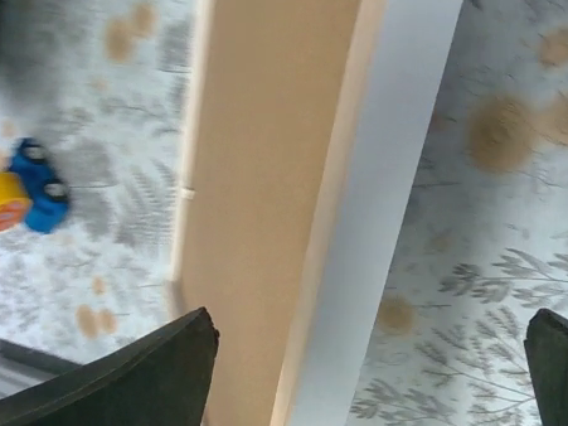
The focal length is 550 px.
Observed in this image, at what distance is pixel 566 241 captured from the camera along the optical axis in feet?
0.940

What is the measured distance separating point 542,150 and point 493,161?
0.029 meters

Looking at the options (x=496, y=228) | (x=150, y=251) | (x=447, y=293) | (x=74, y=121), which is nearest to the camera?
(x=496, y=228)

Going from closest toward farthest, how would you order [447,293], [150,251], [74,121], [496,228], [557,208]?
[557,208] → [496,228] → [447,293] → [150,251] → [74,121]

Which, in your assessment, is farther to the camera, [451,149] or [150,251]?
[150,251]

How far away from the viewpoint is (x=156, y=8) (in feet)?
1.597

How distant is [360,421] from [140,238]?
0.908 ft

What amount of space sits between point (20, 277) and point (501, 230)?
2.027 ft

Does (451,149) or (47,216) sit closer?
(451,149)

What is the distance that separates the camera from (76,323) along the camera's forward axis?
2.143 ft

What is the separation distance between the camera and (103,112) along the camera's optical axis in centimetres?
55.7

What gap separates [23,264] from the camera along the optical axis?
28.10 inches

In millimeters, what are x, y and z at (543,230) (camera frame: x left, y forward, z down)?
(-149, 294, 9)

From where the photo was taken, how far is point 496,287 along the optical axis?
0.317 m

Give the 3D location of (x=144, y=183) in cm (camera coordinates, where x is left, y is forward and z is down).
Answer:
(12.6, 53.2, -2.6)

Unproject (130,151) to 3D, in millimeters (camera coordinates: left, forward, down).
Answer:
(139, 538, -55)

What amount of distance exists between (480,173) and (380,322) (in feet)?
0.421

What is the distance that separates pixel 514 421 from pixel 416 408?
71 millimetres

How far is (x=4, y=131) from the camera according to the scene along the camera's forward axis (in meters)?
0.691

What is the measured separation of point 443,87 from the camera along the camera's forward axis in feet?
1.066

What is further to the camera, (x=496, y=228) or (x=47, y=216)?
(x=47, y=216)

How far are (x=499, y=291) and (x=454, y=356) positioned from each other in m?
0.057

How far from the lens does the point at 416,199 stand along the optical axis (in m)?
0.347
